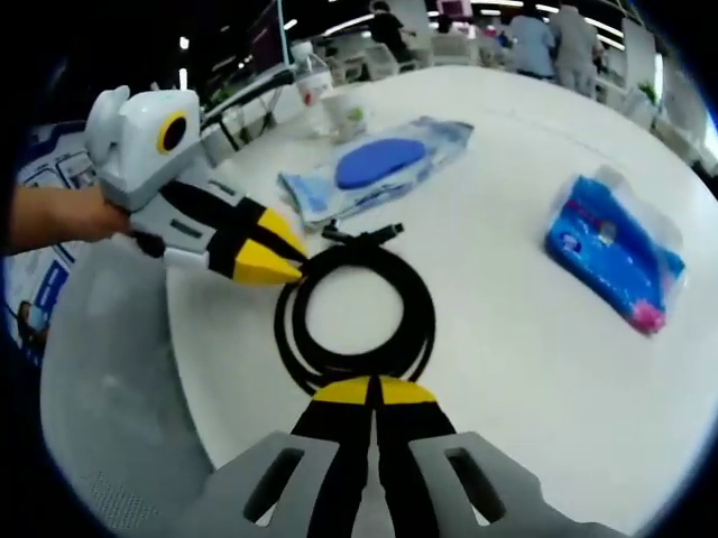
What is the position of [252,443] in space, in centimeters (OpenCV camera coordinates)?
(-7.8, 11.4, 11.5)

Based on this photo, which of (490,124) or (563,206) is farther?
(490,124)

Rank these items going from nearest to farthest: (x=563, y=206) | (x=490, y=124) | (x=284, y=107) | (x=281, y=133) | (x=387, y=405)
(x=387, y=405) < (x=563, y=206) < (x=490, y=124) < (x=281, y=133) < (x=284, y=107)

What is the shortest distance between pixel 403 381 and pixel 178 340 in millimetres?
228

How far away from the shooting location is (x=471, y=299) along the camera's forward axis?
0.140m

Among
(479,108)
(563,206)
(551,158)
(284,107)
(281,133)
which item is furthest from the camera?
(284,107)

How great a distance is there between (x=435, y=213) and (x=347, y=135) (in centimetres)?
19.8

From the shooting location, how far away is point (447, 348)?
5.01 inches

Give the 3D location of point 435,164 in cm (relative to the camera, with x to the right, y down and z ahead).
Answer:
(6.8, -11.2, 21.9)

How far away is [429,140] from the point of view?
0.245m

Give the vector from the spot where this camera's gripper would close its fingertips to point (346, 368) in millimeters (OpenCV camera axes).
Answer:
(-25, 1, 5)

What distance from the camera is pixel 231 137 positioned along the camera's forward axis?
122.9cm

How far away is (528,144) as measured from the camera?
226 mm

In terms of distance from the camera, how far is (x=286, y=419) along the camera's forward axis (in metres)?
0.122

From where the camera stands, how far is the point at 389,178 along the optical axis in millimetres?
221

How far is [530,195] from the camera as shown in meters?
0.176

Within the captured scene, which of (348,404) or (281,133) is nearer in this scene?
(348,404)

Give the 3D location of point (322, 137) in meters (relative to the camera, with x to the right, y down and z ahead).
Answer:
(-0.081, -0.235, 0.357)

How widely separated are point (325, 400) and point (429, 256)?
0.120m

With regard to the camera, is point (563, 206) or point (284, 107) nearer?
point (563, 206)

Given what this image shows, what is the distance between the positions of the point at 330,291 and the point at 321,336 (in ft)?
0.112

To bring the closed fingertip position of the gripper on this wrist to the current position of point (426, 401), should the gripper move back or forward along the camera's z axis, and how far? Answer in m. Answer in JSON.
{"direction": "back", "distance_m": 0.046}

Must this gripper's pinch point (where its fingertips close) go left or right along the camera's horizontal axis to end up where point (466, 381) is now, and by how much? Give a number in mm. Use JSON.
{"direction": "right", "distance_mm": 42}

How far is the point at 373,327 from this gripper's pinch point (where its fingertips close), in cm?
3.0

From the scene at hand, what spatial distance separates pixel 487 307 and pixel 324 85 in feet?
1.247

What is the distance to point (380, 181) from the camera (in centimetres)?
22.4

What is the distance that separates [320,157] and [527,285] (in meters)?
0.300
